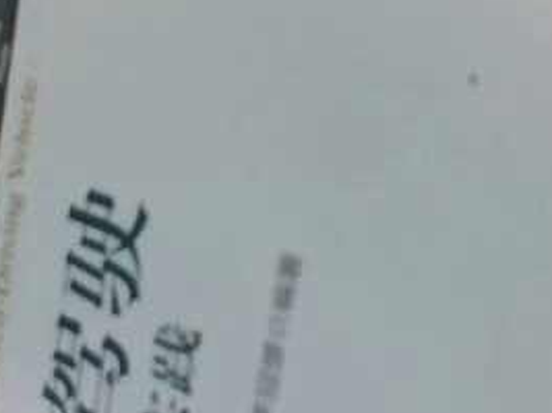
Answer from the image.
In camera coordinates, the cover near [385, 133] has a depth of 12.6 cm.
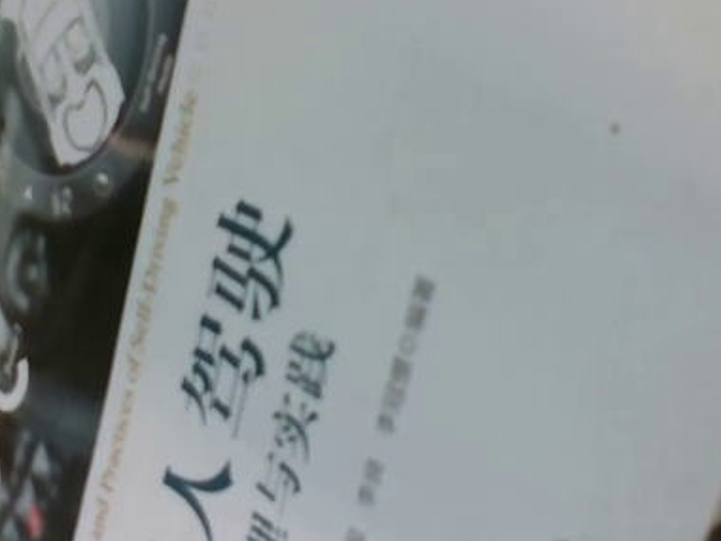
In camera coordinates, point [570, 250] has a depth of 11.9 cm.
